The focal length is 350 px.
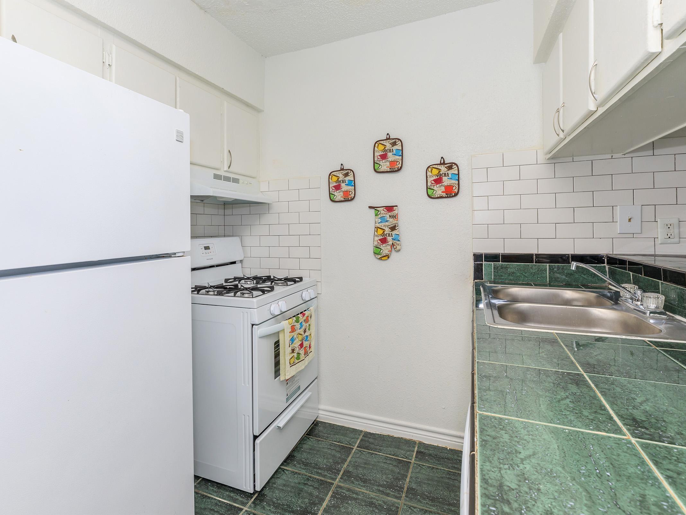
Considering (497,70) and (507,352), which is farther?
(497,70)

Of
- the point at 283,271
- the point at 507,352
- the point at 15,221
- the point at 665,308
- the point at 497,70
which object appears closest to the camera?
the point at 15,221

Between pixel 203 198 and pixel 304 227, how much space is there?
680 millimetres

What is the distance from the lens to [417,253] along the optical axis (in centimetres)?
217

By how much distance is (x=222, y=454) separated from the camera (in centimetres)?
171

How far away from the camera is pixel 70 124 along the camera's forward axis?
87 cm

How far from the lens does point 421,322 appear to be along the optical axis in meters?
2.17

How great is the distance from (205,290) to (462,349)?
152 cm

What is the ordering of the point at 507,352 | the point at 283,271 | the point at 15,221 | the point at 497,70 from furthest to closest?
the point at 283,271 > the point at 497,70 > the point at 507,352 > the point at 15,221

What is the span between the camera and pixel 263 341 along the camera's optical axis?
5.62ft

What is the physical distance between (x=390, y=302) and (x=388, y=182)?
75 centimetres

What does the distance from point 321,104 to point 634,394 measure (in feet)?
7.27

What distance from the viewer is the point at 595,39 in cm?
114

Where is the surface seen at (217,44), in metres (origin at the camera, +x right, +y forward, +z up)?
(-0.75, 2.07, 1.28)

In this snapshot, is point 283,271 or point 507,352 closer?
point 507,352

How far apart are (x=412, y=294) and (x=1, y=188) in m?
1.91

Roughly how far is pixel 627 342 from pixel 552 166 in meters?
1.18

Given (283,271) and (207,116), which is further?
(283,271)

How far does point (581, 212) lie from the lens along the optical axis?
189 cm

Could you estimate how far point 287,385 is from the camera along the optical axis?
1.95 meters

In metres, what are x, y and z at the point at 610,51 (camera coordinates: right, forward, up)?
(0.75, 1.01, 0.58)

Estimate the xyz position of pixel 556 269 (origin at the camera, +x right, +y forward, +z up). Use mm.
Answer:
(1145, 1926, -65)

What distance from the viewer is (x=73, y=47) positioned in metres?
1.34
